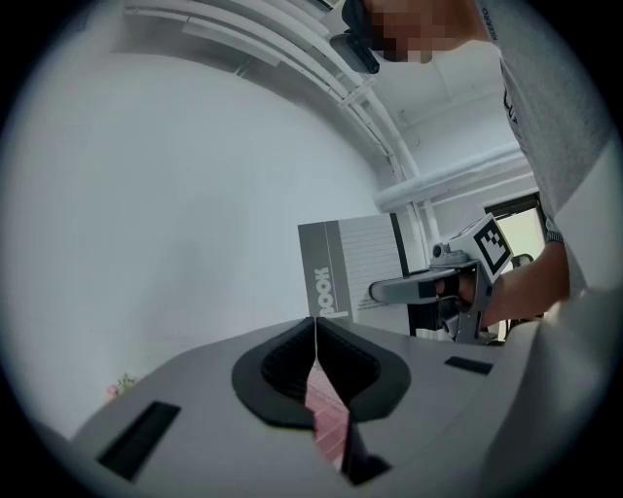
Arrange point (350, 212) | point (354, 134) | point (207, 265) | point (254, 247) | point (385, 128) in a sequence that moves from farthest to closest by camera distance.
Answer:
point (354, 134) → point (385, 128) → point (350, 212) → point (254, 247) → point (207, 265)

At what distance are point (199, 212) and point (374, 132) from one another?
1.676 metres

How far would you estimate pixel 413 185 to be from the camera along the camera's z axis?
3.784 feet

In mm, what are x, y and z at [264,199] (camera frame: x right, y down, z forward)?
(-208, -205, 608)

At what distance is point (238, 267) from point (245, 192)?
1.013 ft

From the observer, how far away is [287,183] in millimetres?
712

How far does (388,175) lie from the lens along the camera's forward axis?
158.2 cm

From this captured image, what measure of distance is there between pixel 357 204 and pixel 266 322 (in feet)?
3.480

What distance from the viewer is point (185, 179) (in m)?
0.398

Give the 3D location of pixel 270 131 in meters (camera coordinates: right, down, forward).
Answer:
(-0.239, -0.657, 0.696)

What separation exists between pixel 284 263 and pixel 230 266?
0.224m

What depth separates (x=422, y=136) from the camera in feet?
4.100

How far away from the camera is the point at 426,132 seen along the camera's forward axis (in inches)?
47.76

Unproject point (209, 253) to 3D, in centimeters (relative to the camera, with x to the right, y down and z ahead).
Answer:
(-33.8, 2.2, 43.0)

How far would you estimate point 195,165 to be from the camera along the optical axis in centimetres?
42.4

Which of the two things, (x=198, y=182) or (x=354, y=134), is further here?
(x=354, y=134)

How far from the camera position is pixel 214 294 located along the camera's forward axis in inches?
16.34

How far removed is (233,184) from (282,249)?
340 mm

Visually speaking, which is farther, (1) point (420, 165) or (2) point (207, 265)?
(1) point (420, 165)

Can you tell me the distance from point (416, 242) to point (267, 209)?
4.847 ft

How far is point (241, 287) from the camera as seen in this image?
481 mm

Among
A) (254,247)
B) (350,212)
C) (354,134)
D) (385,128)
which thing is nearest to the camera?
(254,247)

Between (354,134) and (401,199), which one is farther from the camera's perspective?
(354,134)
